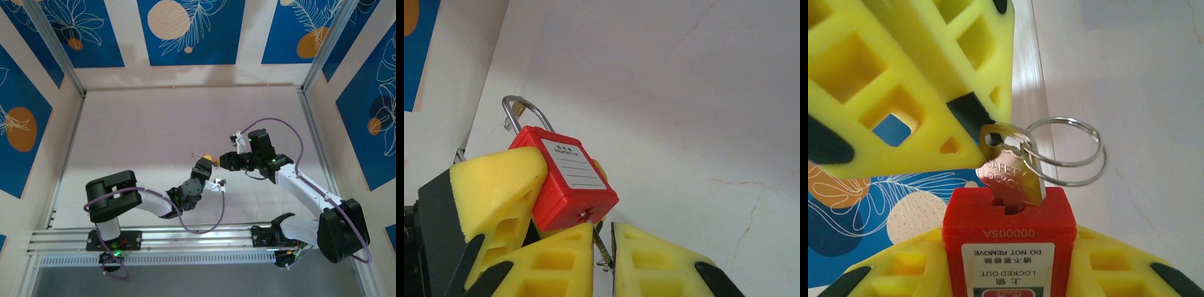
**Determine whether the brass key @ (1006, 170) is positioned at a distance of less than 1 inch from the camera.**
No.

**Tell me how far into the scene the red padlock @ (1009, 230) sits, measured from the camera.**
About 2.6 inches.

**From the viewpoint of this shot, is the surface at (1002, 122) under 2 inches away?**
No.

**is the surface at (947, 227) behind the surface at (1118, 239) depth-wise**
No.

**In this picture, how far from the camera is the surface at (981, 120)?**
About 2.8 inches.

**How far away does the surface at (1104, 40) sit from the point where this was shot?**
About 10.7 inches.

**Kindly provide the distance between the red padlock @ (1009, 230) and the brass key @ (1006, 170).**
About 0.6 inches.

